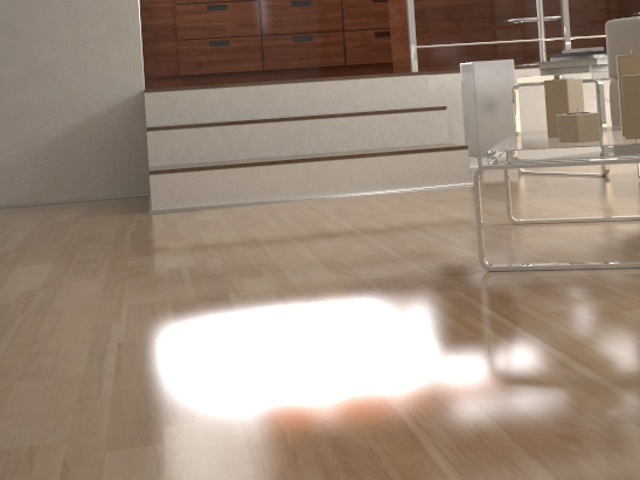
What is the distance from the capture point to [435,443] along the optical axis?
1177mm

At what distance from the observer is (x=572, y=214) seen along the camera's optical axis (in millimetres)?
2904

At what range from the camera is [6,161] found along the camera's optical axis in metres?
4.35

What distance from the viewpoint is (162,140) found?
13.0 ft

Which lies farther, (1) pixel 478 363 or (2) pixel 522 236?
(2) pixel 522 236

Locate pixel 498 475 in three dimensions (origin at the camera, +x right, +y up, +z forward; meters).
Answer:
(0.18, -0.23, 1.07)

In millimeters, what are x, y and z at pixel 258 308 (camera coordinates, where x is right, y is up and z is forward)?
(-113, -125, 1953)

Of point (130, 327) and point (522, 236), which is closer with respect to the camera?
point (130, 327)

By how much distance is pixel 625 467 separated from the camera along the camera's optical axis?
1.06 metres

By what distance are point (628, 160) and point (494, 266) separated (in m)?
0.35

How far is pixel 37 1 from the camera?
428 centimetres

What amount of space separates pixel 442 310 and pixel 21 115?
2983 millimetres

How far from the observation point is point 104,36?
4.35 m

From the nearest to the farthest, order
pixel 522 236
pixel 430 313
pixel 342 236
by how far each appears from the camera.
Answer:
pixel 430 313, pixel 522 236, pixel 342 236

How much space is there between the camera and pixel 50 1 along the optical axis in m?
4.29

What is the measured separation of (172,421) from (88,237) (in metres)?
1.92

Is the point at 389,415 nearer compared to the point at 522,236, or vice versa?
the point at 389,415

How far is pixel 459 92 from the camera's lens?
4.64 metres

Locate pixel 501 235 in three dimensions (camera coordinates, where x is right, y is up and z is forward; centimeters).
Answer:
(46, 1, 262)

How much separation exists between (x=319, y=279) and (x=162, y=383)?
74 cm

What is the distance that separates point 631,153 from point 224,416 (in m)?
1.09

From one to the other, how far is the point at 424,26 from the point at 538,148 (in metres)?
3.94

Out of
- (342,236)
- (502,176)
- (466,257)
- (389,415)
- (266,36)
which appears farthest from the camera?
(266,36)
